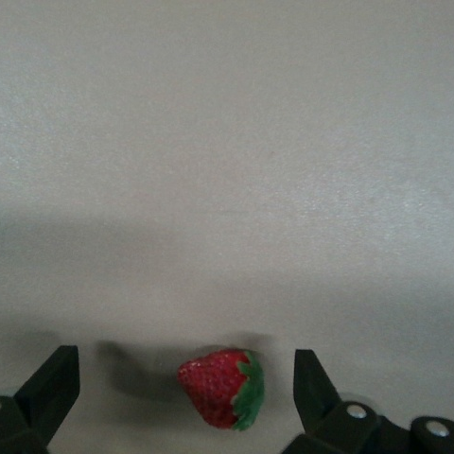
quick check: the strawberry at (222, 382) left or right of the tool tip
right

